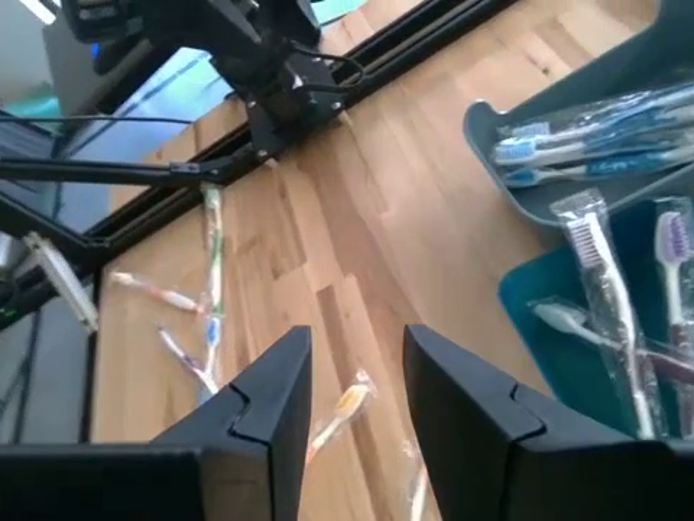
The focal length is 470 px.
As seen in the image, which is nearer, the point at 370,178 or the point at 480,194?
the point at 480,194

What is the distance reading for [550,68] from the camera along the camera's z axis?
0.460 m

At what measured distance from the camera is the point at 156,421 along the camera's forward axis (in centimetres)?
48.0

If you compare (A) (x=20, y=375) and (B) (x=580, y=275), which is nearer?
(B) (x=580, y=275)

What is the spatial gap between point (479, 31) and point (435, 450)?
0.545 meters

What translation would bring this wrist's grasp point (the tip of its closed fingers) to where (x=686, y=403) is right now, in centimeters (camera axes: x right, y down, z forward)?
(18.2, 6.0, 15.6)

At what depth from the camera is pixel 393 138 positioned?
51.4 cm

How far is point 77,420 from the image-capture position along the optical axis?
1.772 feet

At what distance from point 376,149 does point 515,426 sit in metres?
0.476

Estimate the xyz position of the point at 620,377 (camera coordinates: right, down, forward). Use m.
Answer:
(0.156, 0.067, 0.275)

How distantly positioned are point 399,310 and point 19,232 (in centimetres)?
49.4

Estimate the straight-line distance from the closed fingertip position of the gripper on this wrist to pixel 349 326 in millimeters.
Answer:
322

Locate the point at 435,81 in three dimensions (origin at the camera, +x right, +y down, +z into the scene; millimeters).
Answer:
(98, -198, 525)

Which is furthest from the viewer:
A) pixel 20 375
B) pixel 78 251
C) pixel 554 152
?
pixel 20 375

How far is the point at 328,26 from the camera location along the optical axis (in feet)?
2.164

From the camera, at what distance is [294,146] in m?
0.588

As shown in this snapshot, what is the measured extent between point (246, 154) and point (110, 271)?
26.5cm

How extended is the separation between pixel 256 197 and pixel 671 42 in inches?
16.61

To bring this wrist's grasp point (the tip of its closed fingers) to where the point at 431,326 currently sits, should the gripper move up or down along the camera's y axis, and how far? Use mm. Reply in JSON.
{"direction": "down", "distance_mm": 36}

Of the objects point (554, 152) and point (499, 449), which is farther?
point (554, 152)

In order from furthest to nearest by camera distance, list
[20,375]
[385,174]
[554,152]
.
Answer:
[20,375]
[385,174]
[554,152]

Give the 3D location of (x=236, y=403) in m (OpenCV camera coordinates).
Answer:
(-0.016, 0.020, 0.066)

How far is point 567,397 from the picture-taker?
1.049 ft

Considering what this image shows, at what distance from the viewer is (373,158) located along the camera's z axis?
51.4cm

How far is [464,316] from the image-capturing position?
38.4 cm

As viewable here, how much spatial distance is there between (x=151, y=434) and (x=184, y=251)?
22.7 centimetres

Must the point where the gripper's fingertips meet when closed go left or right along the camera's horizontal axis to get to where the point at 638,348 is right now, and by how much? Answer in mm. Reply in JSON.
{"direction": "right", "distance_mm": 159}
